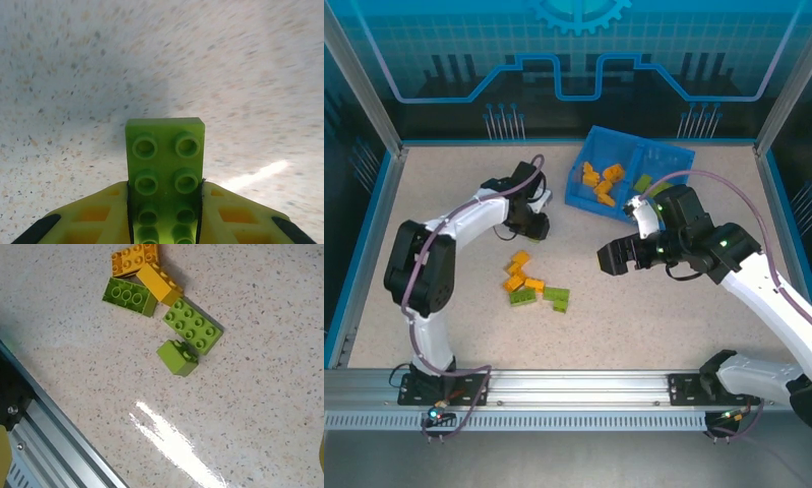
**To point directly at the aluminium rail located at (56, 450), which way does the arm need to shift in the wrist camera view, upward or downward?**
down

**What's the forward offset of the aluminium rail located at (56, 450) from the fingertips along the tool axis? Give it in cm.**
23.4

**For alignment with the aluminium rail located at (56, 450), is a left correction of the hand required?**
Yep

